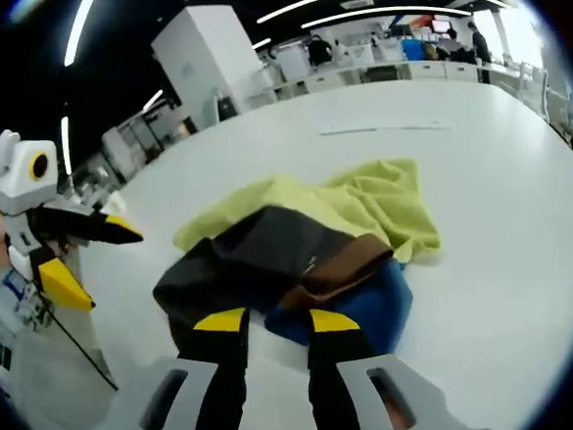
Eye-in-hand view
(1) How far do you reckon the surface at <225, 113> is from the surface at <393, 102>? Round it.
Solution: Just about 2.5 metres.
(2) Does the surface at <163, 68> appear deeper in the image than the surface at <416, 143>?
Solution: Yes.
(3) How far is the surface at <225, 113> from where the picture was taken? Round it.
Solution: 2.5 metres from the camera.
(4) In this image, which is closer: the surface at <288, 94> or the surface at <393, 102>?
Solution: The surface at <393, 102>, I think.
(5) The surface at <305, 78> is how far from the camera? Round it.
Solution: That's 2.0 metres.
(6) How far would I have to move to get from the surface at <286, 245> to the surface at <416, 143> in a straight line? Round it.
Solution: Looks like 0.3 metres.
